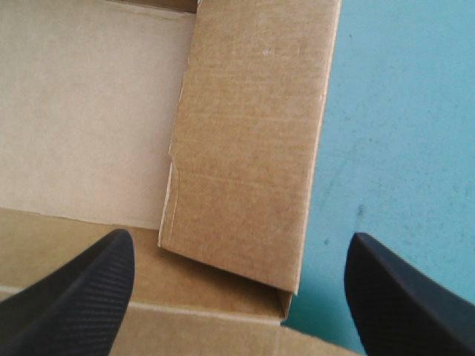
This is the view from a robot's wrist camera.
- For alignment with the box near (93, 68), how should the TCP move across and up or down in its own frame in centimeters? Use a full sentence.
- For a straight-on approach to the box near (93, 68), shift the end effector 12 centimetres left and 4 centimetres up.
- Depth estimate for the box near (93, 68), please. In centimeters, please. Use a full sentence.
- The box near (93, 68) appears at a camera distance of 30 centimetres.
